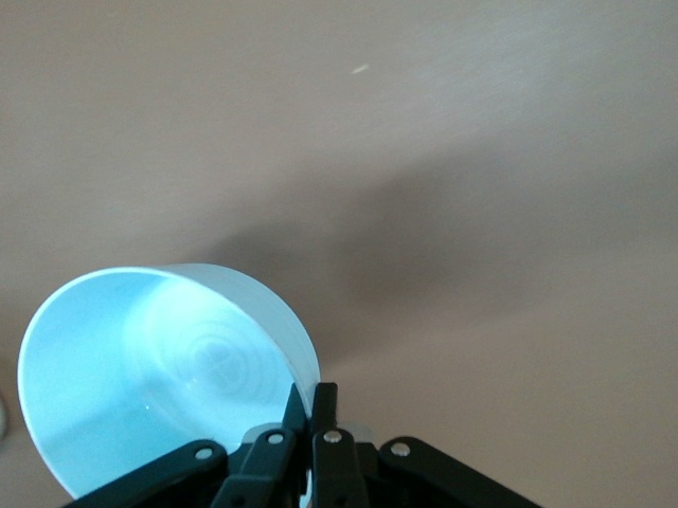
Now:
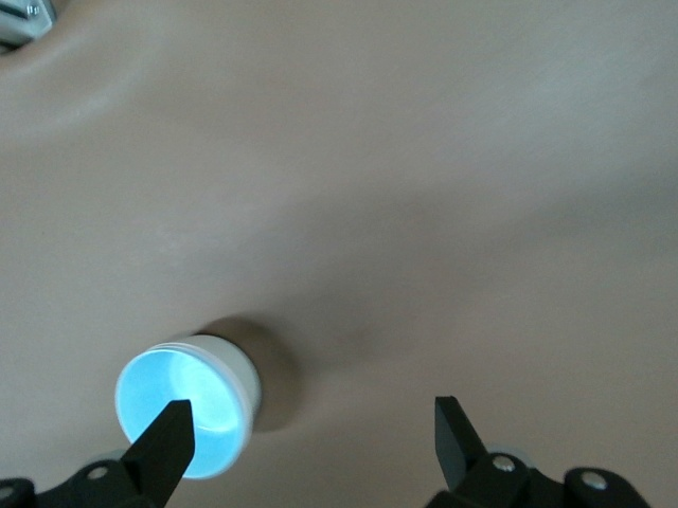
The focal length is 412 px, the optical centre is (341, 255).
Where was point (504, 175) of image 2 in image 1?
[179, 206]
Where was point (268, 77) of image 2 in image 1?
out of view
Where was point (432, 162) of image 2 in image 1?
[115, 192]
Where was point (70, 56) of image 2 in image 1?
out of view
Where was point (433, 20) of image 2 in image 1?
[91, 52]
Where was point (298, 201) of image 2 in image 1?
[3, 228]
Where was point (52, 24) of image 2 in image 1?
out of view
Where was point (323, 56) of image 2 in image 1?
out of view
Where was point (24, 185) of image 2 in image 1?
out of view
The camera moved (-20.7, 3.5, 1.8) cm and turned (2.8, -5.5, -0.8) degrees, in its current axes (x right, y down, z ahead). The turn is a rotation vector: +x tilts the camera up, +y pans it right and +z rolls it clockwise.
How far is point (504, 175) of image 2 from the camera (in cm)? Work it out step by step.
In image 1: (179, 206)
Lens distortion: small
Without the rotation = (179, 206) rotated by (-2.8, 5.5, 0.8) degrees = (224, 226)
Parallax in x = 224 − 504 = -280 px
Pixels from centre = 224 − 341 = -117 px
Depth = (focal length × move right − pixels from centre × move ahead) ÷ parallax = (412 × (-20.7) − (-117) × 1.8) ÷ (-280) = (-8528.4 − (-210.6)) ÷ (-280) = -8317.8 ÷ (-280) = 29.7 cm
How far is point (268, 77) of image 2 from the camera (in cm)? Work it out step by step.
In image 1: out of view, so can't triangulate
Depth by eye ≈ 32.2 cm
